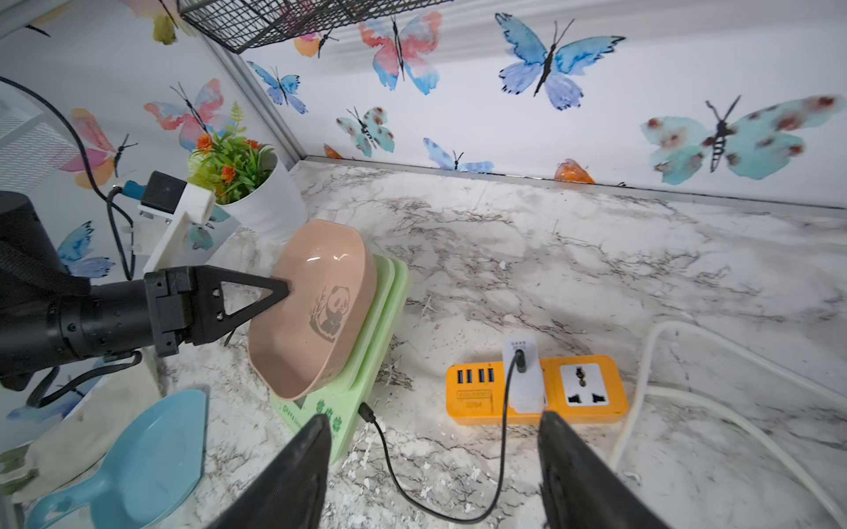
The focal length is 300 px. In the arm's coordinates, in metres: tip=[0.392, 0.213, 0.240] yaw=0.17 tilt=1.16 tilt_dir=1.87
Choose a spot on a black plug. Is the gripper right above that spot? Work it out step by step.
Black plug: at (519, 353)
Going straight down, the gripper lands at: (499, 489)
Offset right in the picture ~ 0.035 m
Offset up in the picture ~ 0.072 m
Picture right, in the arm's axes = (cos(yaw), sin(yaw)) = (cos(0.17), sin(0.17)) = (0.986, 0.169)
Picture up, in the arm's axes = (-sin(yaw), cos(yaw)) = (-0.169, 0.986)
Move = offset right * picture right + offset up * picture up = 0.035 * (0.986, 0.169) + 0.072 * (-0.169, 0.986) = (0.022, 0.077) m
Goal = tip + move = (0.392, 0.213) + (0.022, 0.077) = (0.414, 0.290) m
Distance to move = sqrt(0.022**2 + 0.077**2) = 0.080 m
Lined up (within 0.02 m)? 0.080 >= 0.02, so no
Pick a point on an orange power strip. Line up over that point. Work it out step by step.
Orange power strip: at (474, 381)
Going straight down, the gripper lands at: (499, 489)
Offset right in the picture ~ -0.010 m
Offset up in the picture ~ 0.081 m
Picture right, in the arm's axes = (cos(yaw), sin(yaw)) = (cos(0.17), sin(0.17)) = (0.986, 0.169)
Picture up, in the arm's axes = (-sin(yaw), cos(yaw)) = (-0.169, 0.986)
Move = offset right * picture right + offset up * picture up = -0.010 * (0.986, 0.169) + 0.081 * (-0.169, 0.986) = (-0.024, 0.078) m
Goal = tip + move = (0.392, 0.213) + (-0.024, 0.078) = (0.368, 0.291) m
Distance to move = sqrt((-0.024)**2 + 0.078**2) = 0.082 m
Lined up before the move (within 0.02 m)? 0.082 >= 0.02, so no
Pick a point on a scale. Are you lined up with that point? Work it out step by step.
Scale: at (336, 401)
Going straight down, the gripper lands at: (499, 489)
Offset right in the picture ~ -0.130 m
Offset up in the picture ~ 0.057 m
Picture right, in the arm's axes = (cos(yaw), sin(yaw)) = (cos(0.17), sin(0.17)) = (0.986, 0.169)
Picture up, in the arm's axes = (-sin(yaw), cos(yaw)) = (-0.169, 0.986)
Move = offset right * picture right + offset up * picture up = -0.130 * (0.986, 0.169) + 0.057 * (-0.169, 0.986) = (-0.138, 0.034) m
Goal = tip + move = (0.392, 0.213) + (-0.138, 0.034) = (0.254, 0.247) m
Distance to move = sqrt((-0.138)**2 + 0.034**2) = 0.142 m
Lined up (within 0.02 m)? 0.142 >= 0.02, so no
